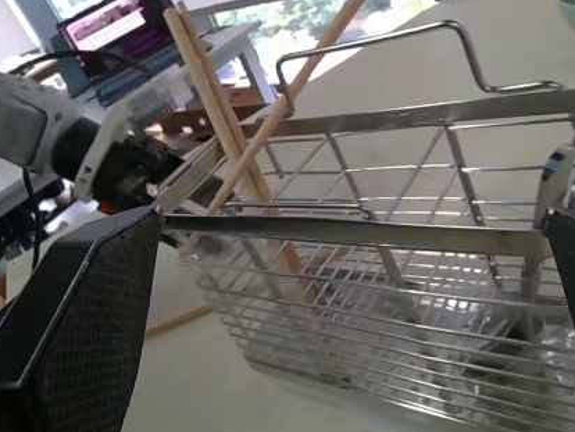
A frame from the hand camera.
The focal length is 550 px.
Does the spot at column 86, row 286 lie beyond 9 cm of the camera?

No.

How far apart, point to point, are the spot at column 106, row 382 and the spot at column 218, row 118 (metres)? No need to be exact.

~0.25 m.

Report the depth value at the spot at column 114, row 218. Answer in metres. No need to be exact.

~0.09 m.

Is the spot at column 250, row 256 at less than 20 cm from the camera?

No.

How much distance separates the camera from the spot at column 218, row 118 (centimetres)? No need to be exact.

~31 cm.

